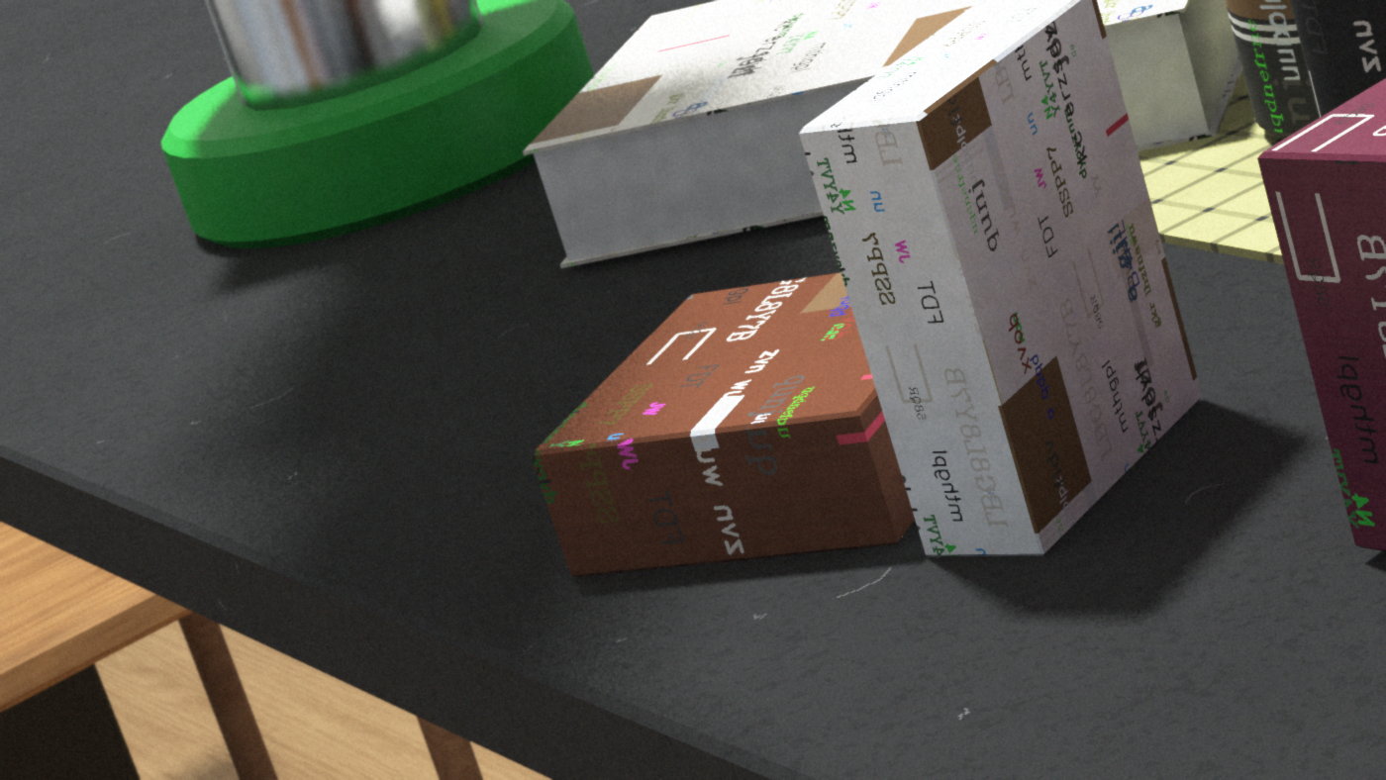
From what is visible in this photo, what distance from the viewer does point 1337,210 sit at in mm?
520

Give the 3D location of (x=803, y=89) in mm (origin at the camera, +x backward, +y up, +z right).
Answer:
(-815, 75, 28)

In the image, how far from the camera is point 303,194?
95.6cm

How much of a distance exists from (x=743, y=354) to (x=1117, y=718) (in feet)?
0.519

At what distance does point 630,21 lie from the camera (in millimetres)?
1118

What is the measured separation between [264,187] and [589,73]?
110 mm

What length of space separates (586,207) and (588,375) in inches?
3.44

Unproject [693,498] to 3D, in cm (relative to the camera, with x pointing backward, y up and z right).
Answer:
(-63.2, -2.1, 0.0)

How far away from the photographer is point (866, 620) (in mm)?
590

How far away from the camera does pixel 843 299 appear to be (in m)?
0.673

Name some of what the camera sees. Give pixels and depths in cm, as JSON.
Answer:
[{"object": "box", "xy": [729, 439], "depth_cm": 62.3}]

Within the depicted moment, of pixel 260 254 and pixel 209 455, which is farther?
pixel 260 254

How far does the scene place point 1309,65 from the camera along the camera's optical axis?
2.269 ft

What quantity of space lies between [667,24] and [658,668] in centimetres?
36.8

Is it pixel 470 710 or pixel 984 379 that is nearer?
pixel 984 379

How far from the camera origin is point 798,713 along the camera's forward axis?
562 mm

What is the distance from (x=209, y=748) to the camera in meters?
2.989

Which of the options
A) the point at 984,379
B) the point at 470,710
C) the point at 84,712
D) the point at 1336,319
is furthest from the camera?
the point at 84,712
